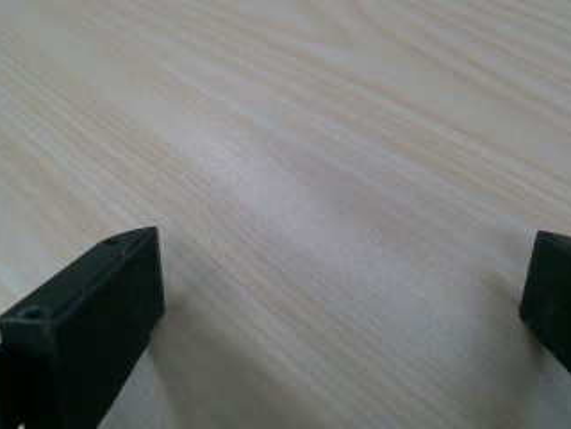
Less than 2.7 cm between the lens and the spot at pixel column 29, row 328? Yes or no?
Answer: no
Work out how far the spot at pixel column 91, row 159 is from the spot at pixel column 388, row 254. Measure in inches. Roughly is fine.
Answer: 4
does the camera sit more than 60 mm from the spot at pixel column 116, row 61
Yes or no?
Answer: yes
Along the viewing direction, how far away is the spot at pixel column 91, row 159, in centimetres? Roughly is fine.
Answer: 12
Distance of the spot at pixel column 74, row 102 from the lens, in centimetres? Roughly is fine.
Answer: 13
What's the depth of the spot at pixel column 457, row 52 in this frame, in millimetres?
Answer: 139
